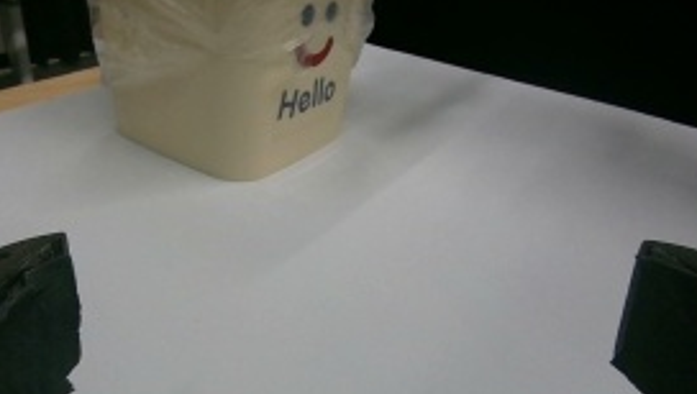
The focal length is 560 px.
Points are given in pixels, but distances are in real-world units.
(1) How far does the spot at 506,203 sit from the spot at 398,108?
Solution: ~17.7 centimetres
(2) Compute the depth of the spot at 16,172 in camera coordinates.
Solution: ~35.0 centimetres
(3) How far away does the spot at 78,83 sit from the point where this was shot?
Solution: ~54.3 centimetres
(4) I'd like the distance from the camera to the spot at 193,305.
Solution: ~26.4 centimetres
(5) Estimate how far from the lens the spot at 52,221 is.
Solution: ~30.7 centimetres
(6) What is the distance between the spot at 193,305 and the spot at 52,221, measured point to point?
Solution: ~11.2 centimetres
